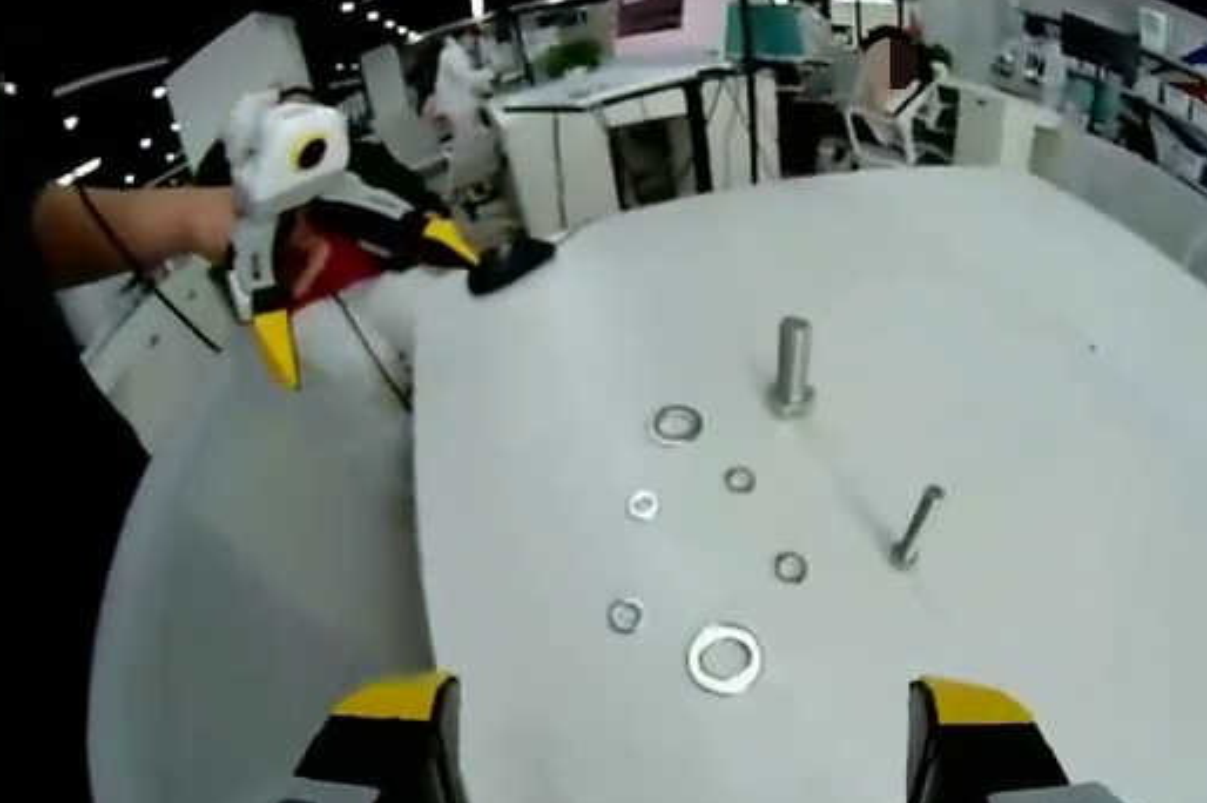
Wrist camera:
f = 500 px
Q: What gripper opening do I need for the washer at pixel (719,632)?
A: 3.5 centimetres
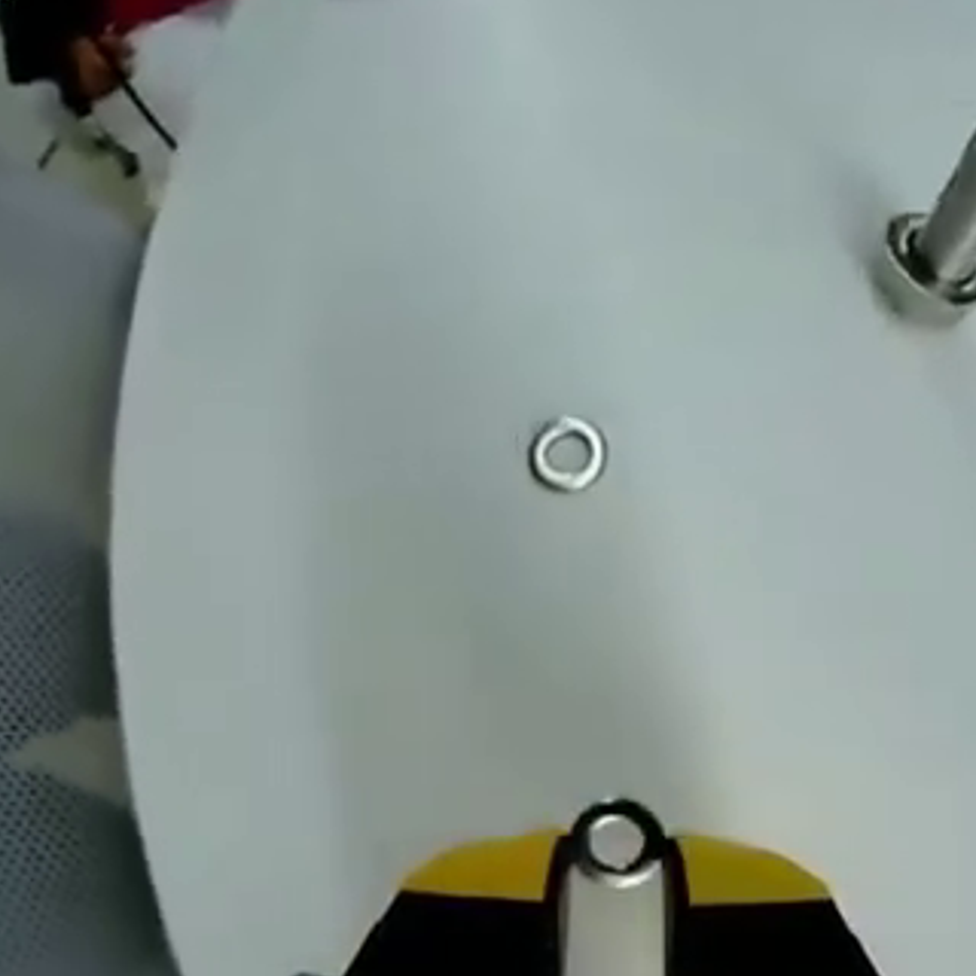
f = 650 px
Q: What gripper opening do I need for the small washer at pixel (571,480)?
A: 1.9 centimetres
